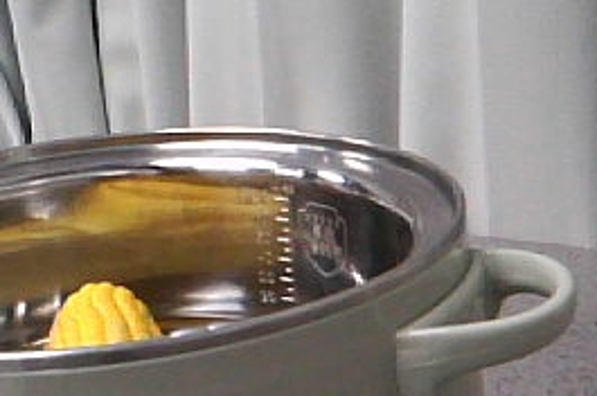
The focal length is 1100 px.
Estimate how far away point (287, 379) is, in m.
0.276
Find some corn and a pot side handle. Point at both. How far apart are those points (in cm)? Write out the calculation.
Corn: pixel (97, 316), depth: about 40.6 cm
Pot side handle: pixel (438, 352), depth: about 29.2 cm
Gap across the image: about 10.9 cm
Depth gap = 40.6 - 29.2 = 11.4 cm
Total distance = sqrt(gap across the image^2 + depth gap^2) = sqrt(10.9^2 + 11.4^2) = 15.8 cm
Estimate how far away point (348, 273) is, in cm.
44.9
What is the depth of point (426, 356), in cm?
29.2
